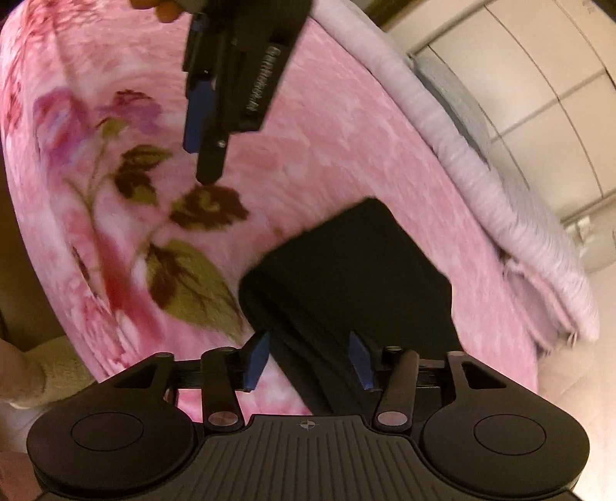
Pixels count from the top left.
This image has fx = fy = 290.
Query: Depth of the lilac folded cover at (481, 216) from the viewer? (Unit: centimeters)
Result: 74.6 centimetres
Query: Depth of point (484, 224) from the viewer? (Unit: centimeters)
Result: 75.9 centimetres
Query: Depth of point (443, 229) from the viewer? (Unit: centimeters)
Result: 53.0 centimetres
Query: Depth of point (486, 141) from the viewer? (Unit: centimeters)
Result: 74.2 centimetres
